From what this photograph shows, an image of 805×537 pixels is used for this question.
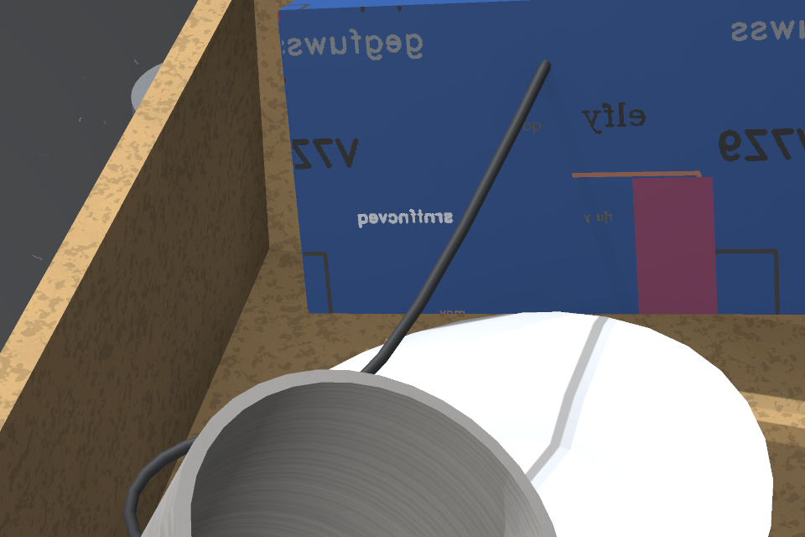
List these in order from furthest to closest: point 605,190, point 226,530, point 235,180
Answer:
point 235,180 → point 605,190 → point 226,530

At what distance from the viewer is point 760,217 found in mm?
528

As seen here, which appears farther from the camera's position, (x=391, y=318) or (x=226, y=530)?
(x=391, y=318)

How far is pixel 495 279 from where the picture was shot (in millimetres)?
552

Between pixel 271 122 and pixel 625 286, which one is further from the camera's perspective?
pixel 271 122

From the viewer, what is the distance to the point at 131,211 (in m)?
0.535

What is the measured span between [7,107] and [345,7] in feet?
0.872

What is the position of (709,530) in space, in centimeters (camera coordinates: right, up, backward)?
(7.3, -6.3, -47.0)

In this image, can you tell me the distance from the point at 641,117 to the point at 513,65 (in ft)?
0.123

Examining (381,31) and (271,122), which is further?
(271,122)

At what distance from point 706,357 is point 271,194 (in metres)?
0.158

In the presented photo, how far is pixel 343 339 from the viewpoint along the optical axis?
0.658 meters

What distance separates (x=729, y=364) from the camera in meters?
0.648

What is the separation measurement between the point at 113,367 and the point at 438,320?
0.156m

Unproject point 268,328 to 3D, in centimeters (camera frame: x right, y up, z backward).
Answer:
(-4.5, -2.0, -66.3)

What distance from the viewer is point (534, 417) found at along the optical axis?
1.747 ft

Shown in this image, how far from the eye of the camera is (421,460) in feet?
1.337

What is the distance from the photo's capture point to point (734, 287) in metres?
0.536

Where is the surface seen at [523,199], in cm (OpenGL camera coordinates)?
(3.3, 1.9, -54.3)

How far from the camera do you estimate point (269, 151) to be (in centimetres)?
66.6

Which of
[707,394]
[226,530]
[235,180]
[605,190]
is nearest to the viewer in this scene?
[226,530]

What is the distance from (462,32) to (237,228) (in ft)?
0.476
